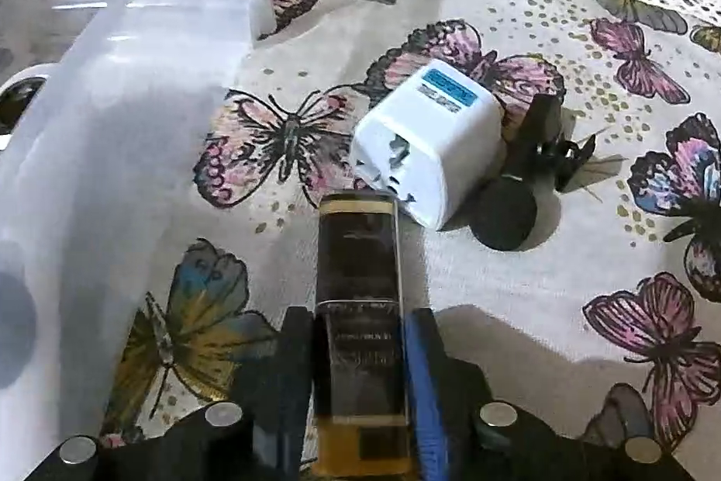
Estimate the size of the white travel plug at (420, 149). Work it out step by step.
Real size ~ 3.9 cm
Edge pixels: (389, 191), (473, 81)
Size in the image = sqrt((473 - 389)**2 + (191 - 81)**2) = 138 px
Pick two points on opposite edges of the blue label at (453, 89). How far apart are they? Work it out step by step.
Real size ~ 1.6 cm
Edge pixels: (425, 71), (473, 102)
Size in the image = sqrt((473 - 425)**2 + (102 - 71)**2) = 57 px
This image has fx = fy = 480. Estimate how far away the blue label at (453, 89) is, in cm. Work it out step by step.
Distance from the camera = focal length * real size / size in the image = 480 * 1.6 / 57 = 13.5 cm
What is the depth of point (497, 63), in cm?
17.9
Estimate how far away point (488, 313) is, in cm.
12.9
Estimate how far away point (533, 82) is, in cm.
17.4
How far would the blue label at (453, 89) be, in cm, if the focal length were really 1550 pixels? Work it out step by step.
Distance from the camera = focal length * real size / size in the image = 1550 * 1.6 / 57 = 43.5 cm
